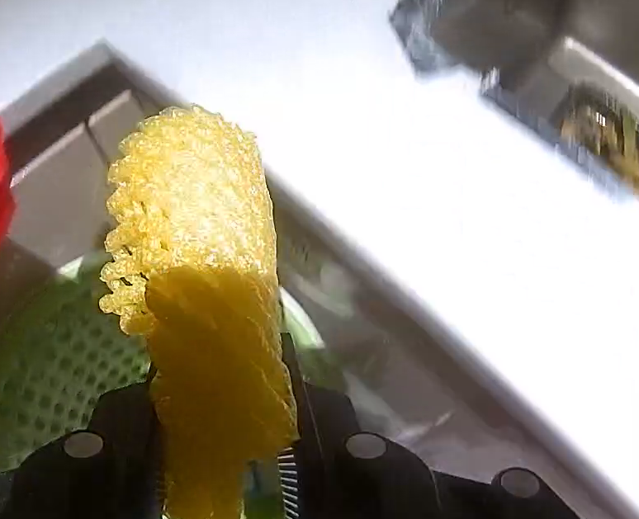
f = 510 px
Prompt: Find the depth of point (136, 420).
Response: 8.4 centimeters.

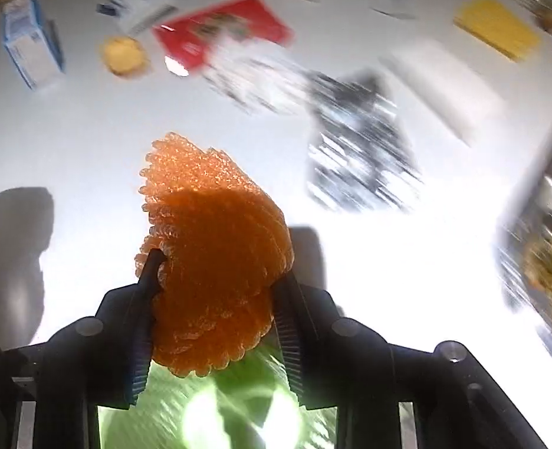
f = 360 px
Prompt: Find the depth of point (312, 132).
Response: 26.2 centimeters.

